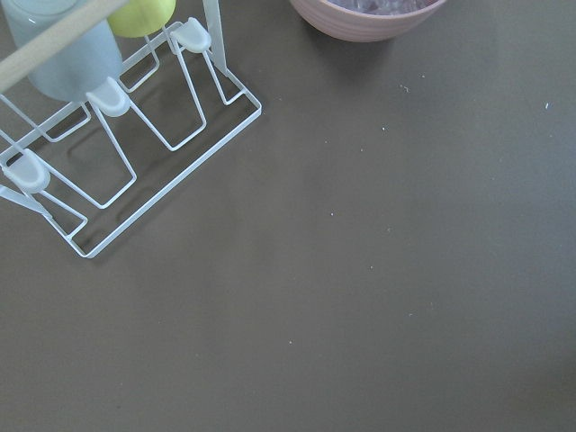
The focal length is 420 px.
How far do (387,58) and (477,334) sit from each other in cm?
30.7

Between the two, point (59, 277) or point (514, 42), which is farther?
point (514, 42)

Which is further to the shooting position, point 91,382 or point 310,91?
point 310,91

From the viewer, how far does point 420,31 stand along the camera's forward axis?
0.476 meters

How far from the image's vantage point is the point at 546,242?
44.1 cm

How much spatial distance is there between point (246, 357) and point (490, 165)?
32.6 cm

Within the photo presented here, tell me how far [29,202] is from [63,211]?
3.8 cm

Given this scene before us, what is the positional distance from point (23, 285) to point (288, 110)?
0.308m

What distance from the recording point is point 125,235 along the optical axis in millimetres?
404

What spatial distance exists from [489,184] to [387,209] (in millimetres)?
117

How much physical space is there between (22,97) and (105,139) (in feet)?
0.311

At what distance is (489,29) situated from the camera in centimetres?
48.5

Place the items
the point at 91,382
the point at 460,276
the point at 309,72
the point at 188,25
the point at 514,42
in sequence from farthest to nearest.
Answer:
the point at 514,42 → the point at 309,72 → the point at 460,276 → the point at 91,382 → the point at 188,25

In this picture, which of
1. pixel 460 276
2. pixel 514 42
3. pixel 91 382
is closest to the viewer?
pixel 91 382

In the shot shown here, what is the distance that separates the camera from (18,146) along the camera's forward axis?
14.88 inches

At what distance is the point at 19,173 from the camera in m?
0.252

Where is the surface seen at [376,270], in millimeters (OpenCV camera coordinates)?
(88, 52, 420)

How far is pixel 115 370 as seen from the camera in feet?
1.248

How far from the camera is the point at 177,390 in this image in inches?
15.03

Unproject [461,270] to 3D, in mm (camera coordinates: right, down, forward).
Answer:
(176, 53, 428)

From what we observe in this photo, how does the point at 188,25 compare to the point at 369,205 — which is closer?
the point at 188,25

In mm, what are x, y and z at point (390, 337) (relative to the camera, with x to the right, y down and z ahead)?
(99, 117, 408)

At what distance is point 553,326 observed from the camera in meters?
0.425
